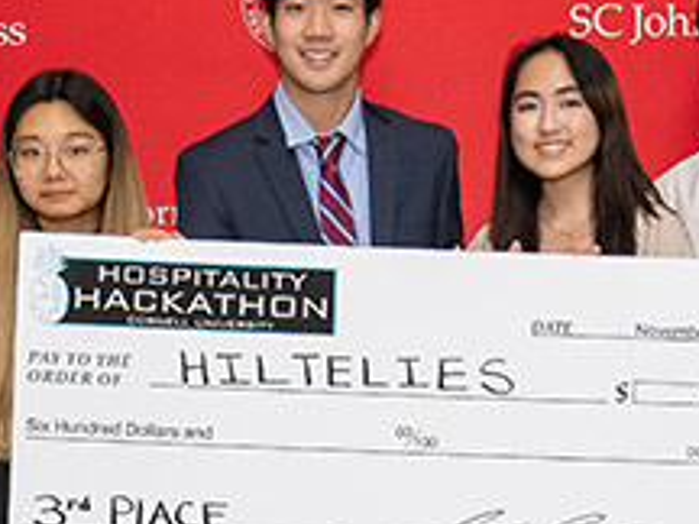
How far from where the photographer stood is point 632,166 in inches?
89.9

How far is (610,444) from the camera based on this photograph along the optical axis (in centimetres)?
219

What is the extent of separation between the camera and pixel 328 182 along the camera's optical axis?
245cm

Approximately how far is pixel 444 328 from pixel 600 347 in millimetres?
258

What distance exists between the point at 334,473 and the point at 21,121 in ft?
2.55

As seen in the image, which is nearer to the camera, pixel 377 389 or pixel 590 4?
pixel 377 389

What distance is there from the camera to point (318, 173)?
2.46 m

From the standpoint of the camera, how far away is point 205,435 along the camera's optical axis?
89.8 inches

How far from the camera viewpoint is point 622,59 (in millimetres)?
2682

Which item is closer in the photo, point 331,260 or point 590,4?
point 331,260

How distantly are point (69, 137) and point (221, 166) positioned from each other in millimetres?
266

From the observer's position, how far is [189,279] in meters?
2.27

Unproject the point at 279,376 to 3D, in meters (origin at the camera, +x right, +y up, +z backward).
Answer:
(-0.11, -0.19, -2.27)

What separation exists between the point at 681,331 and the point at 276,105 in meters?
0.82

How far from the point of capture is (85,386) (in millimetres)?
2288

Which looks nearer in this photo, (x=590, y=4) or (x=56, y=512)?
(x=56, y=512)

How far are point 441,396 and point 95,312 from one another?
582 mm

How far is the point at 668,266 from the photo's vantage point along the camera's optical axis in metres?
2.19

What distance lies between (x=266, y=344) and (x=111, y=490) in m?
0.35

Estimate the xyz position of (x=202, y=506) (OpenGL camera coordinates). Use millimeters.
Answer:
(-242, -406, -2273)

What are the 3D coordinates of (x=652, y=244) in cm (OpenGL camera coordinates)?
(52, 3, -230)
